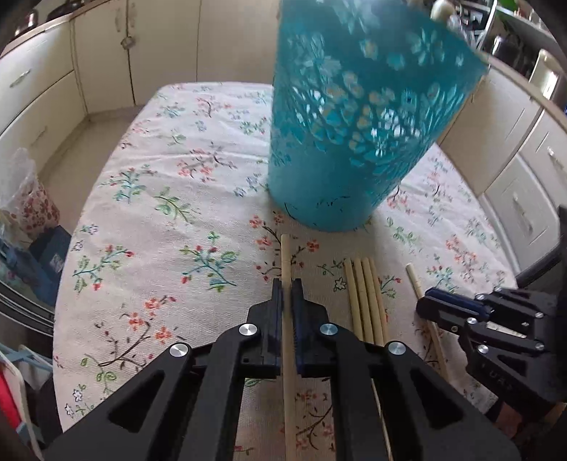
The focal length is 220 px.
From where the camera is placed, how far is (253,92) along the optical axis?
28.9 centimetres

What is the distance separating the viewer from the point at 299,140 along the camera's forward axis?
0.119 m

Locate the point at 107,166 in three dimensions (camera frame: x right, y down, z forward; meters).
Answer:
(-0.176, -0.064, 0.164)

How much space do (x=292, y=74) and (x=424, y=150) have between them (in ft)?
0.283

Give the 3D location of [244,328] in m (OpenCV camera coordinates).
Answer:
(-0.015, 0.038, 0.080)

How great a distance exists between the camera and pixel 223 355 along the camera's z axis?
6.4 centimetres

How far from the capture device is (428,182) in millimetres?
248

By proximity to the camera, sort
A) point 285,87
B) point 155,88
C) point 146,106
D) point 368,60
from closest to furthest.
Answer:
point 368,60 < point 285,87 < point 146,106 < point 155,88

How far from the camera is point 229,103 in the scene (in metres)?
0.257

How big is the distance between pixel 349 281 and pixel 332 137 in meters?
0.096

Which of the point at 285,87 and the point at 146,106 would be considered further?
the point at 146,106

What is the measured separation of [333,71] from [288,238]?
4.40 inches

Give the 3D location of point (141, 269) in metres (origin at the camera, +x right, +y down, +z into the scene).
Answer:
(-0.094, 0.026, 0.124)

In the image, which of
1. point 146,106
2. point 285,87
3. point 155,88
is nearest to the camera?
point 285,87

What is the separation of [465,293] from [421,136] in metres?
0.170

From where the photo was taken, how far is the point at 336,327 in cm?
8.0

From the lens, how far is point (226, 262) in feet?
0.461

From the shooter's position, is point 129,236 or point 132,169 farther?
point 132,169

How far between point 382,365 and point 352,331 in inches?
2.76

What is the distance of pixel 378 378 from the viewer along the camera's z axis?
6.3 cm

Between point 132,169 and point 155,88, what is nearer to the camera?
point 132,169

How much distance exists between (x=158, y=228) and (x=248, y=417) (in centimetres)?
13.7

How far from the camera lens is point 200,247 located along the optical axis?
0.142m
